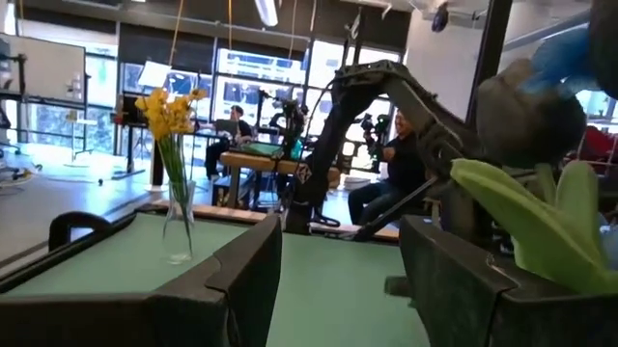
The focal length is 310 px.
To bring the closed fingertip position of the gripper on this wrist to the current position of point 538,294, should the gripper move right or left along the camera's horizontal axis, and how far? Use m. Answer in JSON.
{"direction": "right", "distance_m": 0.031}

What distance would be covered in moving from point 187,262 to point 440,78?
4389 millimetres

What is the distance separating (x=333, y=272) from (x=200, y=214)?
371 mm

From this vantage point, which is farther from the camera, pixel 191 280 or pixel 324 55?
pixel 324 55

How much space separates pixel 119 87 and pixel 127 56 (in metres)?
0.431

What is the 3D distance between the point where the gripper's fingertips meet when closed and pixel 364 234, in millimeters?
666

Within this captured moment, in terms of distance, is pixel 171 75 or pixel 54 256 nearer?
pixel 54 256

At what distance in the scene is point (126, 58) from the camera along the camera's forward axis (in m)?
4.171

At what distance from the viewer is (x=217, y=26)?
4235mm

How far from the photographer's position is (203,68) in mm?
4279

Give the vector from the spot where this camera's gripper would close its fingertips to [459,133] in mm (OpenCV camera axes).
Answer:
(172, -72, 277)

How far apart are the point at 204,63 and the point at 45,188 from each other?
2.373 m

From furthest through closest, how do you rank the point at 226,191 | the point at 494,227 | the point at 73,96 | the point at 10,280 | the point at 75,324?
1. the point at 73,96
2. the point at 226,191
3. the point at 10,280
4. the point at 494,227
5. the point at 75,324

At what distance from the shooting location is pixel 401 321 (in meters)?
0.462

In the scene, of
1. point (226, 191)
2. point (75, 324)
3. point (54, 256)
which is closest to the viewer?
point (75, 324)

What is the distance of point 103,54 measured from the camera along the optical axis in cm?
411.8

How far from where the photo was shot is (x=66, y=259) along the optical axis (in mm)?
494

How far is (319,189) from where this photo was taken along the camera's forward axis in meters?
0.694

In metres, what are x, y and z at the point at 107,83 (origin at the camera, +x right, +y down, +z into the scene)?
(-2.745, -1.250, 4.155)

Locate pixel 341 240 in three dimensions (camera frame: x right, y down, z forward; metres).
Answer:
(0.069, 0.152, 0.741)

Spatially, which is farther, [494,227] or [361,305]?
[361,305]

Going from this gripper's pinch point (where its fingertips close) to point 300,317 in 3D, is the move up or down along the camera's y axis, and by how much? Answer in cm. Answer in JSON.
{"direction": "down", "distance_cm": 18.0}

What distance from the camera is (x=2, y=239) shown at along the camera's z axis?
85.07 inches

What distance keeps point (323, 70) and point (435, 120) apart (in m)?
4.198

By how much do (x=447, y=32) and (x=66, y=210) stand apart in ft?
15.691

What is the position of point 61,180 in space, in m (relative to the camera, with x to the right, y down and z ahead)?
(-2.887, 0.050, 3.558)

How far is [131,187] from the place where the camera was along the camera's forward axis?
3671 mm
